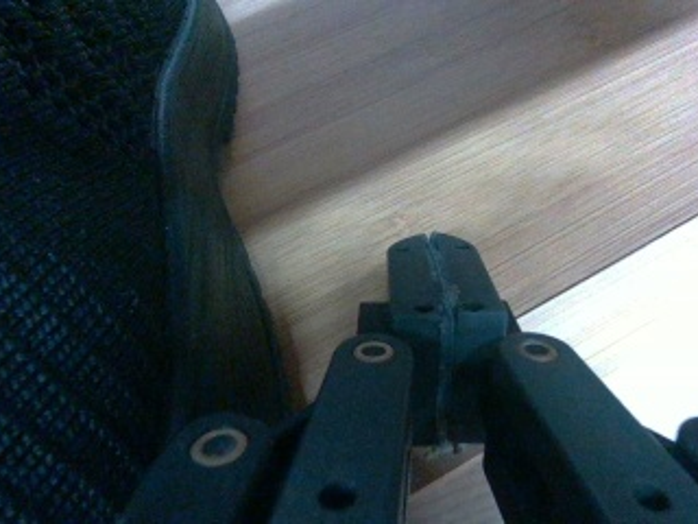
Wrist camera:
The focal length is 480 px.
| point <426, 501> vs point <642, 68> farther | point <642, 68> |
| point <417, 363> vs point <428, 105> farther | point <428, 105> |
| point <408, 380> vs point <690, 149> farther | point <690, 149> |
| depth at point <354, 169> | 0.139 meters |
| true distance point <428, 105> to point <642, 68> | 0.066 meters |
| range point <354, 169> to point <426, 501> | 0.089 meters |
